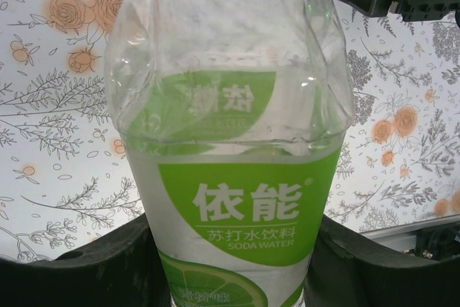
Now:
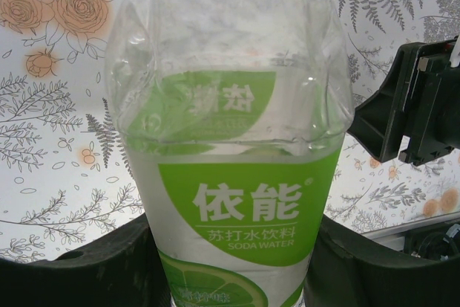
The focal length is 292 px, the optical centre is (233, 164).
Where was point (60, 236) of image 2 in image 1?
[91, 221]
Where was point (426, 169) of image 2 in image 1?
[437, 169]
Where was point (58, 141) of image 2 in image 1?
[93, 132]
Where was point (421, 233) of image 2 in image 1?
[433, 232]
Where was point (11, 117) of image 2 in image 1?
[53, 109]
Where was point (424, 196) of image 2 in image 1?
[435, 196]
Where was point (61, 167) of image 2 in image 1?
[94, 156]
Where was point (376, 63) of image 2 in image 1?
[387, 65]
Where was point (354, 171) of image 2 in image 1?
[366, 168]
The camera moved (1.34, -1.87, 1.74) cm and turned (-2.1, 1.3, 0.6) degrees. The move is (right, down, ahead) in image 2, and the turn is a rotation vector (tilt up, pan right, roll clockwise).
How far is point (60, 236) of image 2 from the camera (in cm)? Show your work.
Same point in image 1: (91, 221)
Lens distortion: small
With the camera's turn undone = (91, 221) rotated by (2.1, -1.3, -0.6) degrees = (84, 212)
Disparity in x = 84 - 60 = 24 px
Pixels from centre = 84 - 233 = -149 px
Depth = (focal length * move right - pixels from centre * move ahead) / disparity = (292 * 1.34 - (-149) * 1.74) / 24 = (391.28 - (-259.26)) / 24 = 650.54 / 24 = 27.1 cm
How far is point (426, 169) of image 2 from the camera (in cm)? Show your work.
Same point in image 1: (437, 169)
Lens distortion: small
With the camera's turn undone = (437, 169) rotated by (2.1, -1.3, -0.6) degrees = (427, 156)
Disparity in y = 156 - 169 = -13 px
Pixels from centre = 156 - 164 = -8 px
Depth = (focal length * move down - pixels from centre * move ahead) / disparity = (292 * (-1.87) - (-8) * 1.74) / (-13) = (-546.04 - (-13.92)) / (-13) = -532.12 / (-13) = 40.9 cm
